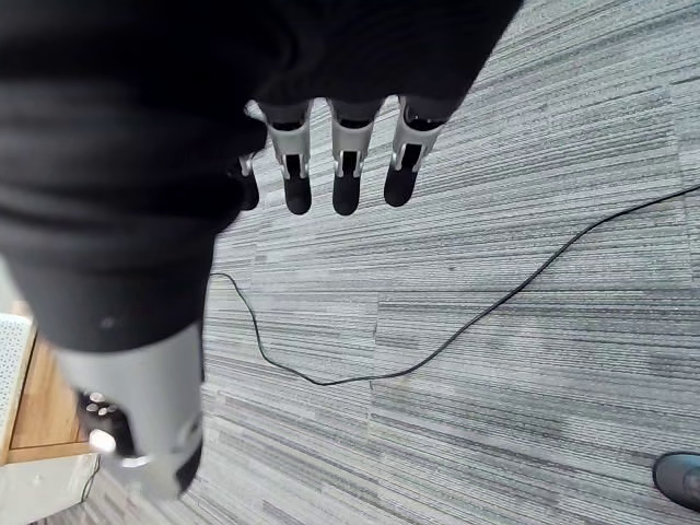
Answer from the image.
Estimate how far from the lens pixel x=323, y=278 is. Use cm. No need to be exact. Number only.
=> 79
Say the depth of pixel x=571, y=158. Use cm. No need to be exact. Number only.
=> 50
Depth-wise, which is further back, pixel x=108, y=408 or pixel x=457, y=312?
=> pixel x=457, y=312
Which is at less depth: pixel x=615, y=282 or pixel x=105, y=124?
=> pixel x=105, y=124
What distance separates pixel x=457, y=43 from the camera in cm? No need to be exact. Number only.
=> 7
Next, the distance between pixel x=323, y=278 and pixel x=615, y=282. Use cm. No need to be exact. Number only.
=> 53
